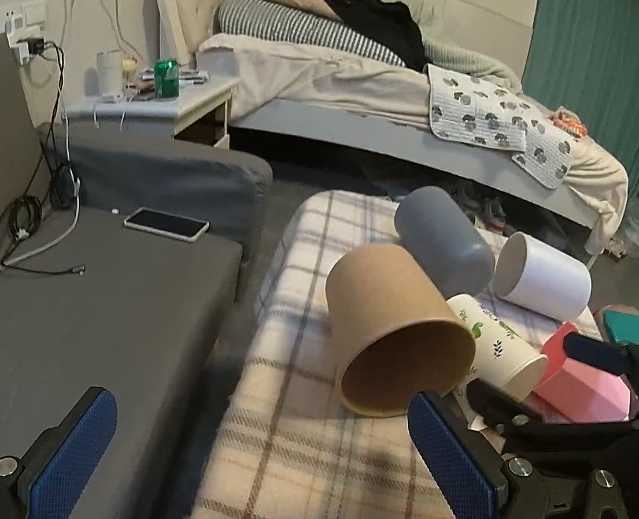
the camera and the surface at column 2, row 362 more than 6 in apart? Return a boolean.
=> true
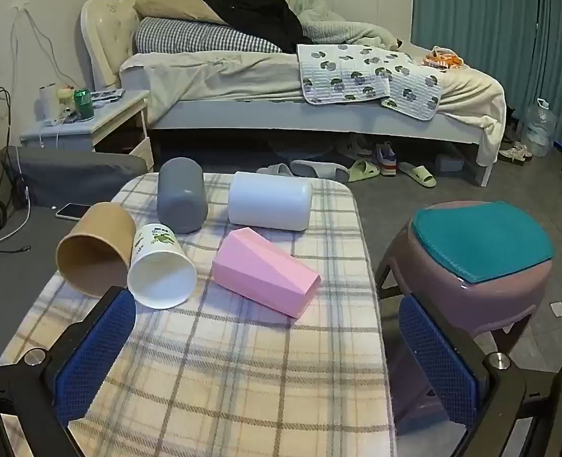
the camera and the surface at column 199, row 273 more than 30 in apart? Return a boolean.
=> false
